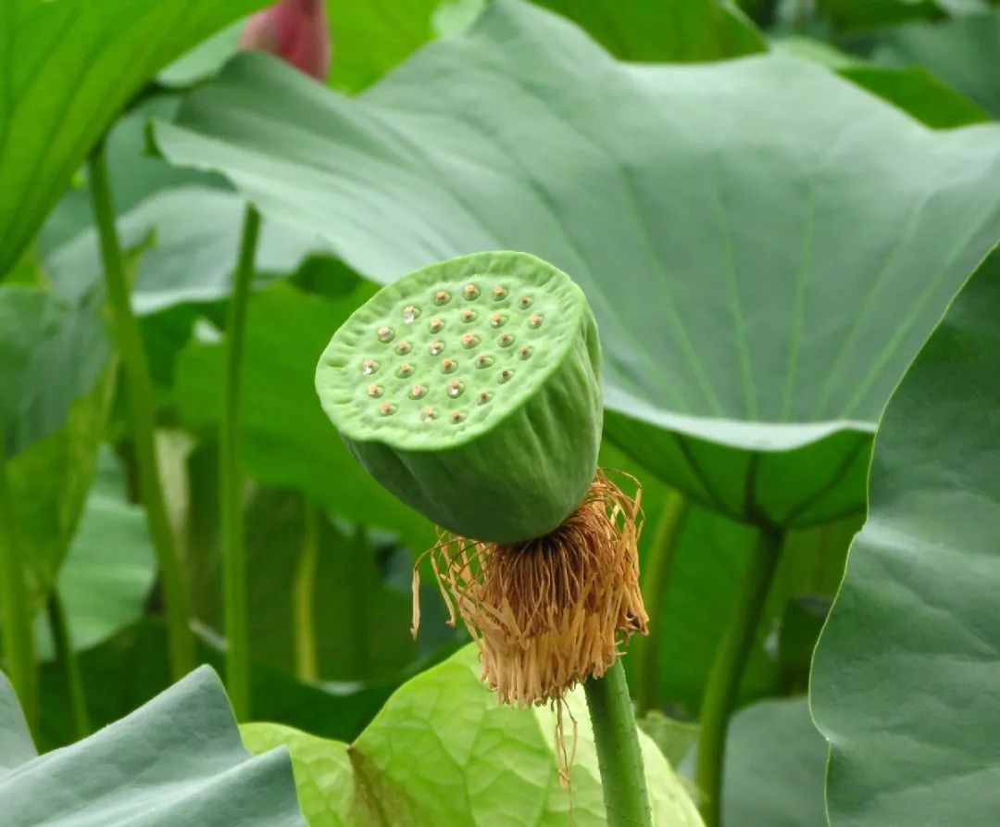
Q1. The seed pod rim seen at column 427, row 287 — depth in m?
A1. 0.693 m

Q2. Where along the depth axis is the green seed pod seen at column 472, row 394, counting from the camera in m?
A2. 0.654 m

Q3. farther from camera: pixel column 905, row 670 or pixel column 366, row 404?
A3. pixel column 905, row 670

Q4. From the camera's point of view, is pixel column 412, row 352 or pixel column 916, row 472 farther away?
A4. pixel column 916, row 472

